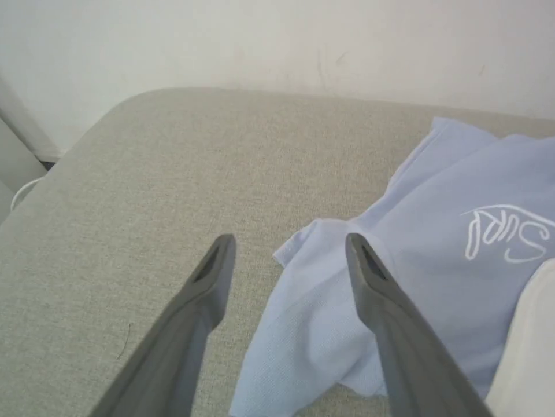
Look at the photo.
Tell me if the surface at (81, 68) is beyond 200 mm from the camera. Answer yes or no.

Yes.

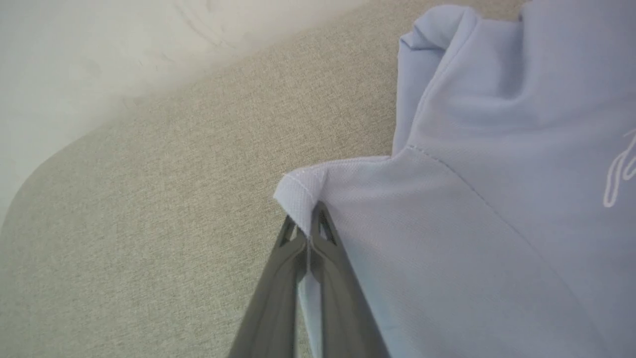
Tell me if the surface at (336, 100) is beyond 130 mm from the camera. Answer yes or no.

Yes.

